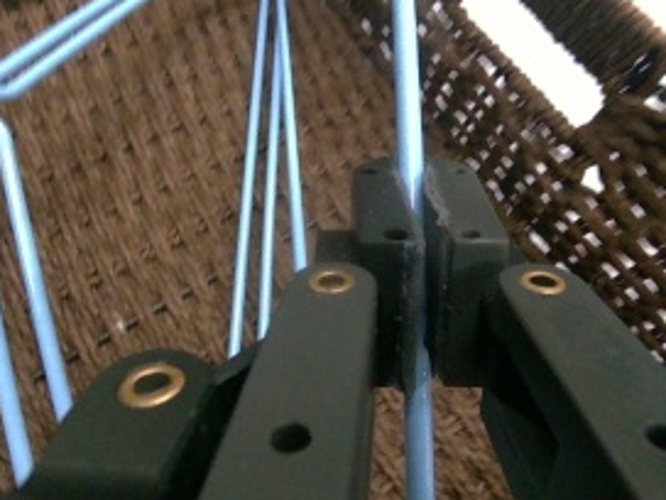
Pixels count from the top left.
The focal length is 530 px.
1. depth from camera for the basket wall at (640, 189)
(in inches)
Around 7.6in.
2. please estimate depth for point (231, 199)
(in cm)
It's about 23.3cm away.
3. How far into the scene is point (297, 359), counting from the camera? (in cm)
The depth is 6.4cm.
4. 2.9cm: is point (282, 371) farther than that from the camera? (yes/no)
Yes
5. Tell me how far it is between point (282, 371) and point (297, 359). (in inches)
Roughly 0.1in in a straight line.
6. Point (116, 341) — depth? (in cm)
The depth is 20.0cm.
